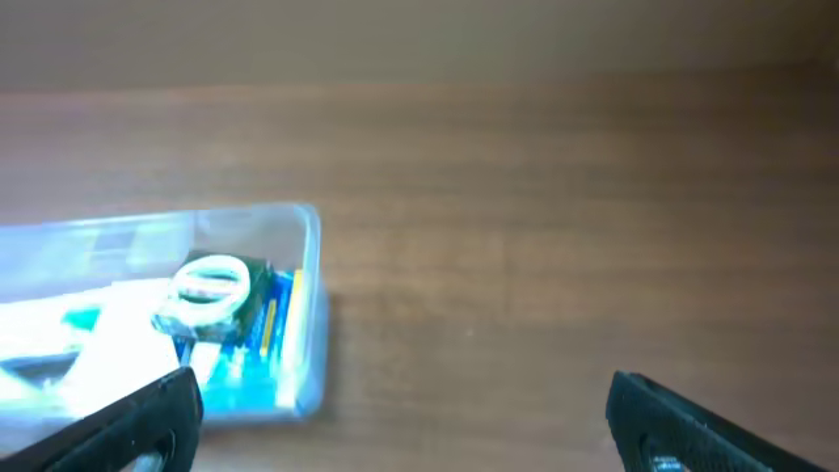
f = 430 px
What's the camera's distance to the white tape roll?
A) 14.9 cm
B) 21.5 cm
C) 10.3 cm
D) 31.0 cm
D
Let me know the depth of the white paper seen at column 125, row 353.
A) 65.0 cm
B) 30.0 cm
B
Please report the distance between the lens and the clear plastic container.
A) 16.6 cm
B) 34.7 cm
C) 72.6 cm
B
